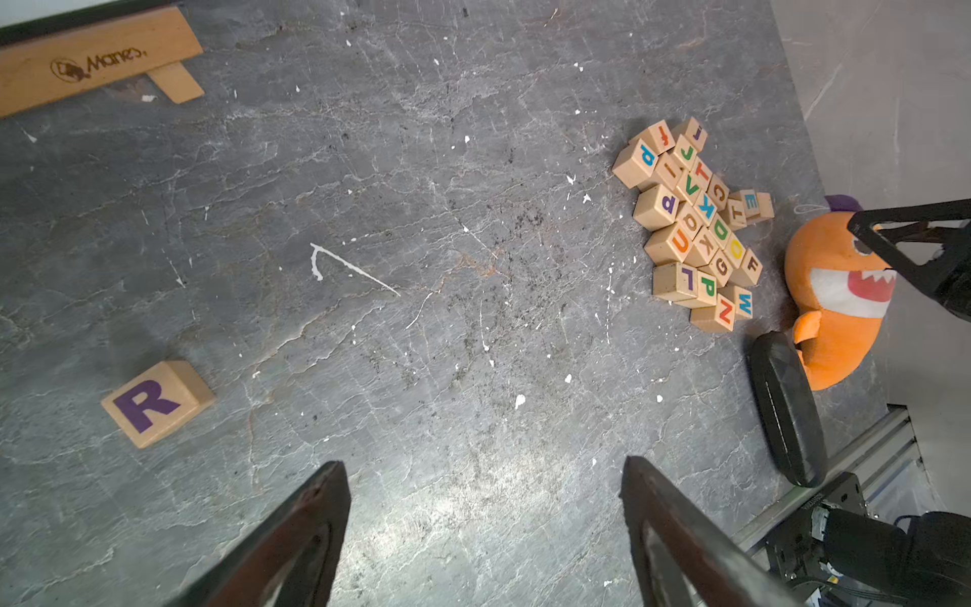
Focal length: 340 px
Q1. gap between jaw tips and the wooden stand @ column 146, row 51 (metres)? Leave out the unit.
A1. 0.252

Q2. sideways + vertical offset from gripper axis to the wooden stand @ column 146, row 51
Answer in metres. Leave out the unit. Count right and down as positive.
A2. -0.173, -0.112

